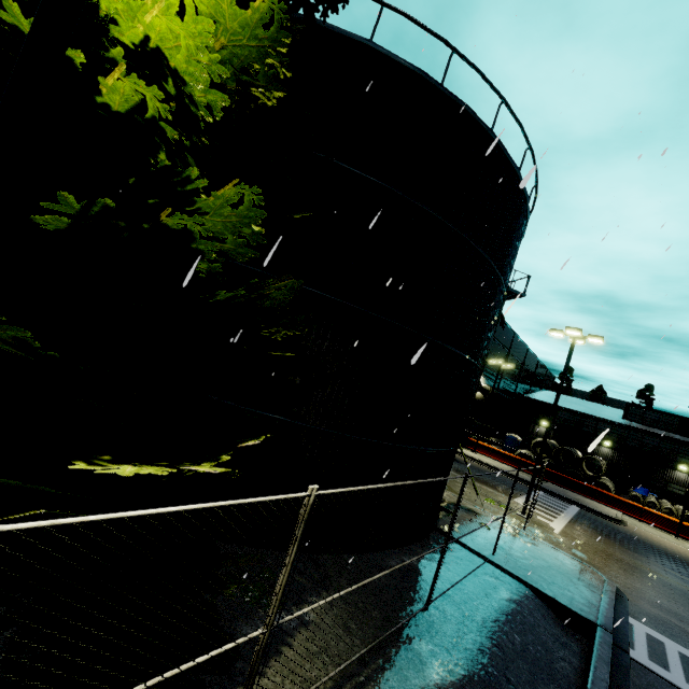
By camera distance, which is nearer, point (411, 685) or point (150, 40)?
point (150, 40)

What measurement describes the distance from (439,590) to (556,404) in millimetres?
13293

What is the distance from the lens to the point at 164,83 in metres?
3.42

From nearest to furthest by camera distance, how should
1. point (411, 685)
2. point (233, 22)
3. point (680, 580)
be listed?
point (233, 22)
point (411, 685)
point (680, 580)

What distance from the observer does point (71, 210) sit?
8.68 feet

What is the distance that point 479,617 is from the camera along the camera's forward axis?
805 cm

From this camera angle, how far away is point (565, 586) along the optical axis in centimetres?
1091

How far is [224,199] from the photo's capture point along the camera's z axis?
363cm

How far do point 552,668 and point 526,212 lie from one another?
13361 mm

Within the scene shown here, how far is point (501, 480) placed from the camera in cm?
2641

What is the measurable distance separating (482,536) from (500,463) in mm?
24677

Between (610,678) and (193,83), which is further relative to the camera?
(610,678)

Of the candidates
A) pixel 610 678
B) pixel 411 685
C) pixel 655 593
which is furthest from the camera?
pixel 655 593

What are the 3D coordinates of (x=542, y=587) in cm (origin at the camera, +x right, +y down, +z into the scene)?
(591, 726, 1030)

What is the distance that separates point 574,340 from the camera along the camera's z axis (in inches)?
722

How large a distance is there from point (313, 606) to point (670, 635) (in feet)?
43.1

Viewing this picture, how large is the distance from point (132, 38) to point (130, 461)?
389 cm

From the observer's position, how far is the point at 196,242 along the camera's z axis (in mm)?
3318

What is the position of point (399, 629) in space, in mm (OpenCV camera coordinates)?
(1097, 5634, 6816)

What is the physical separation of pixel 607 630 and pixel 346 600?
24.5 ft

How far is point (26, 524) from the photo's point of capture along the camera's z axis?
212 cm

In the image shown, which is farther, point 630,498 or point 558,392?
point 630,498

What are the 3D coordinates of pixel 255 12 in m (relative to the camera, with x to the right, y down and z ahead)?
(-1.01, -3.77, 3.91)
